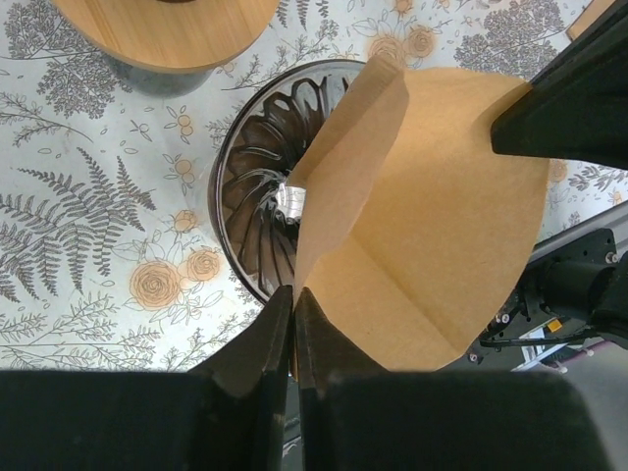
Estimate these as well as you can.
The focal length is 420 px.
Of the pair pixel x=181, y=249 and pixel x=558, y=295, the one farther out is pixel x=558, y=295.
The estimated depth of pixel x=135, y=155 from the camera is 326 mm.
Of pixel x=331, y=146 and pixel x=87, y=74, the one nearer the lens is pixel x=331, y=146.
The depth of pixel x=420, y=301 is 165 mm.
The camera sees pixel x=431, y=117 at a depth of 144 mm.
